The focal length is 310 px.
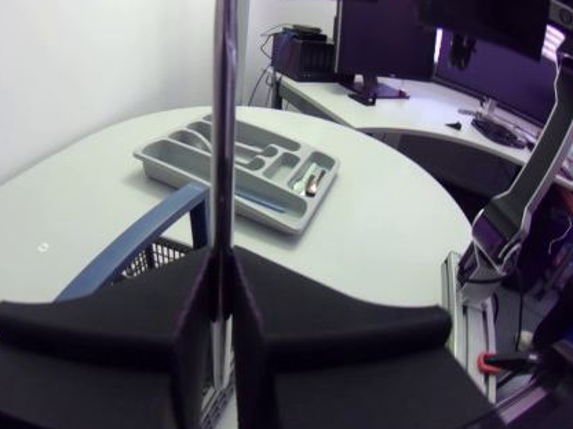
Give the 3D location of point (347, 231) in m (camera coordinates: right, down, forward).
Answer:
(0.111, 0.032, 0.557)

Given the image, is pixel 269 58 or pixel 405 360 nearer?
pixel 405 360

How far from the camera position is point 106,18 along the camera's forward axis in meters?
0.600

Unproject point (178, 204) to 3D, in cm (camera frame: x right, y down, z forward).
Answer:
(-7.6, -0.7, 21.0)

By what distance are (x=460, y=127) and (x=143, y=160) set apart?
4.245ft

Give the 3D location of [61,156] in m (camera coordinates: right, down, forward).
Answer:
(-0.533, -0.132, 0.595)

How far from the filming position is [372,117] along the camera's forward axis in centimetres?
110.1

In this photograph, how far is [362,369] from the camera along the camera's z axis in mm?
44

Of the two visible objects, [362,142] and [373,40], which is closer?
[362,142]

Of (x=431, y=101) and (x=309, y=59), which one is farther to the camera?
(x=431, y=101)

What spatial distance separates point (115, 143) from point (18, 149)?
9.82 inches

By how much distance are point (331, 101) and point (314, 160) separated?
1.863ft

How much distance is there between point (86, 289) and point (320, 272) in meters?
0.373

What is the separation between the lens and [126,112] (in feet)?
2.684

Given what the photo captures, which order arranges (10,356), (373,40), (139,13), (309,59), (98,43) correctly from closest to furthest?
(10,356) < (98,43) < (139,13) < (373,40) < (309,59)

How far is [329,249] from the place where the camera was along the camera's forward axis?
514 mm

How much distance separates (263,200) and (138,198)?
0.771ft

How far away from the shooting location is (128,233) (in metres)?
0.172

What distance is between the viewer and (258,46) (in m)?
1.430

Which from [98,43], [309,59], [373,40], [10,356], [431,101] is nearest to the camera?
[10,356]

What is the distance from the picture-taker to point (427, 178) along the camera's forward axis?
0.781 meters

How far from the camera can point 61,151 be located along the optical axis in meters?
0.607

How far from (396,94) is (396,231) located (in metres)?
1.112
